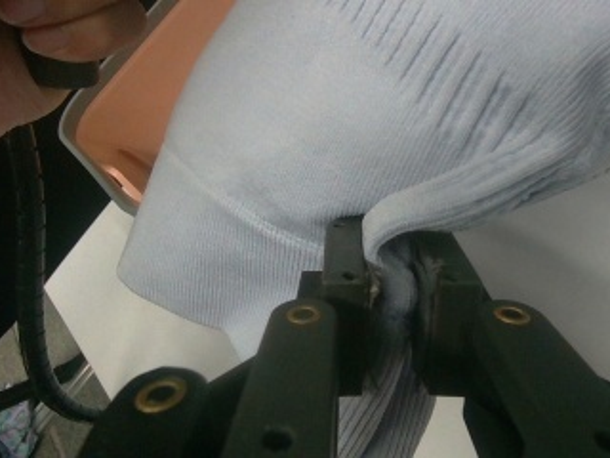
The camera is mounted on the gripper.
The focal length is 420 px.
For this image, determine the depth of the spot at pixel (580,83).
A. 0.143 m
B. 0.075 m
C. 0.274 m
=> B
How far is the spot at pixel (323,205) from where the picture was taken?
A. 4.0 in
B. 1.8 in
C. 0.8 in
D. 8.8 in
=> A
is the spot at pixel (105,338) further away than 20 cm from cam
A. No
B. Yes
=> B
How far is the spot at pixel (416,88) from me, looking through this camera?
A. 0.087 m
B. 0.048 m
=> A
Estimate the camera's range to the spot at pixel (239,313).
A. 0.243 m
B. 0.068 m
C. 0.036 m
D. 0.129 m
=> D
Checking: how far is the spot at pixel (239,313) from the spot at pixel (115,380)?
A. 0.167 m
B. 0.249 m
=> B
